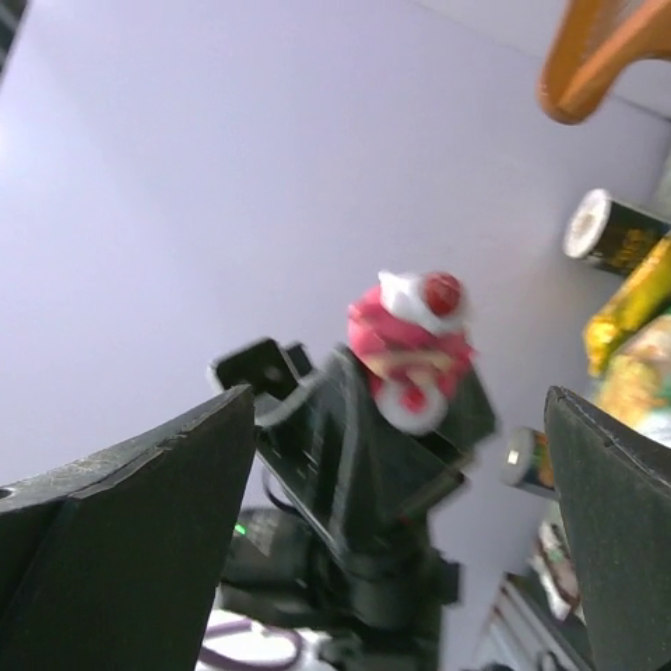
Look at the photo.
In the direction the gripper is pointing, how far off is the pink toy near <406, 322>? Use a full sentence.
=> The axial distance from the jaws to the pink toy near <406, 322> is 1.1 in.
